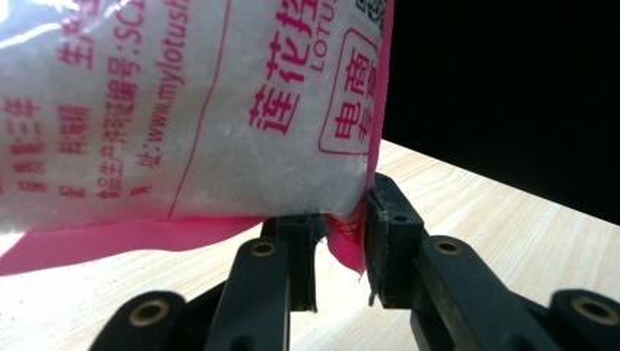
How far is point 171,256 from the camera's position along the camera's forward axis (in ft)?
0.68

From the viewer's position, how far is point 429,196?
29.4 centimetres

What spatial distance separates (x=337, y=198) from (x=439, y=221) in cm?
20.4

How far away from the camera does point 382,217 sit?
0.08 meters

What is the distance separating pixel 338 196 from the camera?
0.08 metres

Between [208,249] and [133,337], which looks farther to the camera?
[208,249]

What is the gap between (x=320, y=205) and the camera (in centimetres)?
8.2

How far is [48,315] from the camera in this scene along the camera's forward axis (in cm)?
16.3

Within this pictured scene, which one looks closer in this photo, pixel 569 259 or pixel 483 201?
pixel 569 259

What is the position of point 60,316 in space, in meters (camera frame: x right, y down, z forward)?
(-0.129, 0.073, 0.163)

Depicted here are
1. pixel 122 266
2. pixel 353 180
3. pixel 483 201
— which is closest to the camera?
pixel 353 180

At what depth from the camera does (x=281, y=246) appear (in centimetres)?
7.3

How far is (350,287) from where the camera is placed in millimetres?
193

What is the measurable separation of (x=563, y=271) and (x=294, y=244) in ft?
0.76

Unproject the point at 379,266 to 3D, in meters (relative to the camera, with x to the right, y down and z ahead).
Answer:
(0.017, 0.023, 0.080)

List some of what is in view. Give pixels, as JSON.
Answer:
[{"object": "sugar bag", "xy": [220, 110]}]

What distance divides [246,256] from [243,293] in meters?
0.01

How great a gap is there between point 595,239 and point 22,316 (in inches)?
15.18
